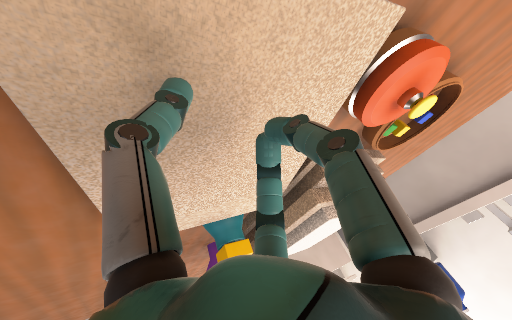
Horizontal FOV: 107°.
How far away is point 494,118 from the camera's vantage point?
848mm

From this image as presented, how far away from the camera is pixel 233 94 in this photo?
16.4 centimetres

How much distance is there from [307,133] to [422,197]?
1322 mm

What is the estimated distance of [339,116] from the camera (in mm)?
319

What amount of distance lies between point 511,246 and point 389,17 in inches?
92.54

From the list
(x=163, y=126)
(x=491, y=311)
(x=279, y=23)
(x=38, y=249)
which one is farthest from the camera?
(x=491, y=311)

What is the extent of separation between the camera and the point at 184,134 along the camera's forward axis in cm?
17.7

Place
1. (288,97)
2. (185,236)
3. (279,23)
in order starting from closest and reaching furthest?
(279,23)
(288,97)
(185,236)

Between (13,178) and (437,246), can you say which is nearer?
(13,178)

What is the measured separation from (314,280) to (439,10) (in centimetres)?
34.9

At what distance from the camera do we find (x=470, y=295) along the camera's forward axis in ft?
5.246

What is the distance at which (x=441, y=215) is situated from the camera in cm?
95.5

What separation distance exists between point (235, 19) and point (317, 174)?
0.290 meters

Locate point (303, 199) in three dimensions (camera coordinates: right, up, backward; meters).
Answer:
(0.092, -0.077, -0.368)

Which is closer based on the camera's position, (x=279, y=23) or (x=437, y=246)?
(x=279, y=23)

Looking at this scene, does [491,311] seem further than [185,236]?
Yes

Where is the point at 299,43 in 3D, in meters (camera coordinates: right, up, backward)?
(0.034, 0.092, -0.150)

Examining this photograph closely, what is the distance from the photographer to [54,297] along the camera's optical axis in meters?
0.467

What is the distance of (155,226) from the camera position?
5.5 cm

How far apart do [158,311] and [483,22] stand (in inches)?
18.64

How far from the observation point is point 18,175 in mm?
191

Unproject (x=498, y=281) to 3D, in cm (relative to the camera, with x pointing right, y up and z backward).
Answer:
(189.3, -94.9, -148.1)

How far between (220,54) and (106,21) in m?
0.064
